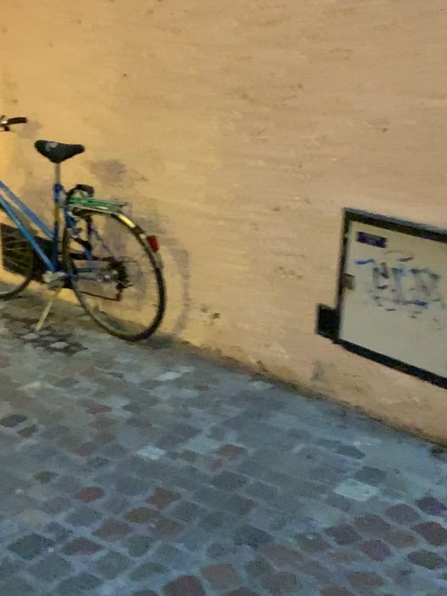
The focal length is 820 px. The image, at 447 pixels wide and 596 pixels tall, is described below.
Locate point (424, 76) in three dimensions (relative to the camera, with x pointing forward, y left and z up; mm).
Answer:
(2640, -649, 717)

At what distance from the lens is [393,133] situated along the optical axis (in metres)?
2.77

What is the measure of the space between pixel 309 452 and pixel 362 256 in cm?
72

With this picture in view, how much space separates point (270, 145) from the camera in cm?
319

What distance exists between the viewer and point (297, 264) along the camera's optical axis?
323 centimetres

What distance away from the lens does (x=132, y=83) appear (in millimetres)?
3697

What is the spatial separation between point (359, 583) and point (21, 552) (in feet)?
2.94

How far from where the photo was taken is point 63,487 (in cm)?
257

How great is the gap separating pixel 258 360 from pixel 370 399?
22.8 inches

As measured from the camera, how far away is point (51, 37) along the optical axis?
4.06 m

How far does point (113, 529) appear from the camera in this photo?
7.70 ft

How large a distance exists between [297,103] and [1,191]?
1914 millimetres

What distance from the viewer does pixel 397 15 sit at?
8.72ft

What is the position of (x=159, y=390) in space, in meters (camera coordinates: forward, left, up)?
(3.31, 0.26, -0.37)

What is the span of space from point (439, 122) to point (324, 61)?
0.52 m

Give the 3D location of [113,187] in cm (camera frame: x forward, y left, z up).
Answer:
(398, 54, 54)

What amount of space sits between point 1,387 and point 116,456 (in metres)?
0.84

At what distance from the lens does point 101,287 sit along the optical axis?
4.20m
